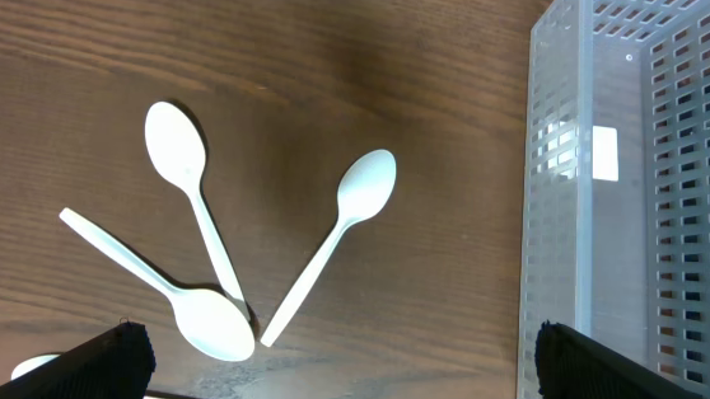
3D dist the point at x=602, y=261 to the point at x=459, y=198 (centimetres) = 12.3
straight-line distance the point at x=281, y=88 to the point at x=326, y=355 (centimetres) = 20.3
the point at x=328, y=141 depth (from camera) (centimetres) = 31.9
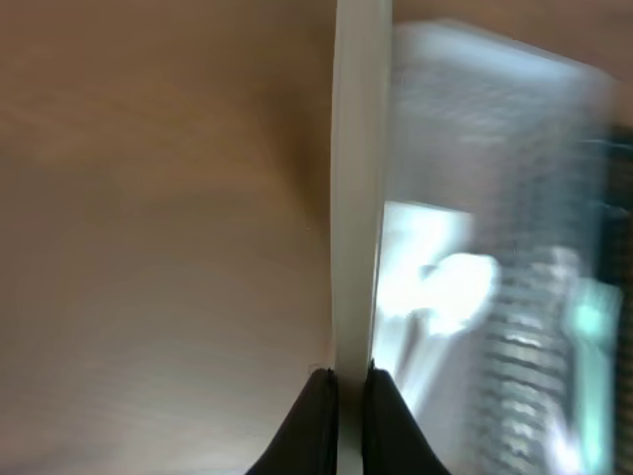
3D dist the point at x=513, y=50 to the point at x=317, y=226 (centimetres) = 24.0
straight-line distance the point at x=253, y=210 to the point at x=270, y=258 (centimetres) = 3.8
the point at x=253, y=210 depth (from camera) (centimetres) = 32.4
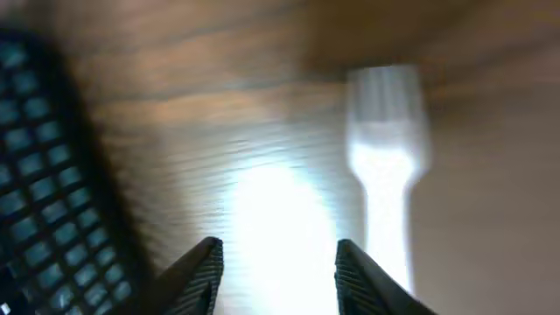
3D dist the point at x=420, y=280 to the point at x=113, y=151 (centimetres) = 19.1
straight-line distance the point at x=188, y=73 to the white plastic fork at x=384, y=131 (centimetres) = 10.1
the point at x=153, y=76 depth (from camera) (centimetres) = 14.7
